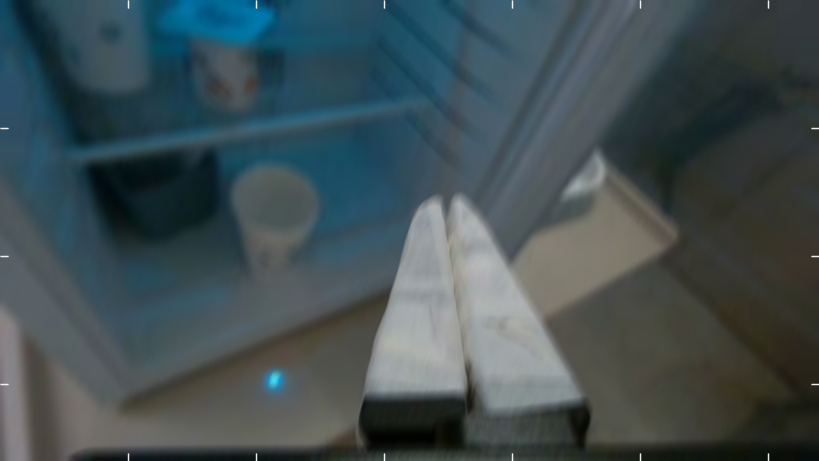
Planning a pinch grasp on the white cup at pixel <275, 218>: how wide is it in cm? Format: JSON {"value_cm": 7.0}
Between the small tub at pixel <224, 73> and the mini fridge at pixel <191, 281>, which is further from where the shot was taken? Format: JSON {"value": "mini fridge"}
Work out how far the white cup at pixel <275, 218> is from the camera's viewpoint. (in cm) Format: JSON {"value_cm": 36.5}
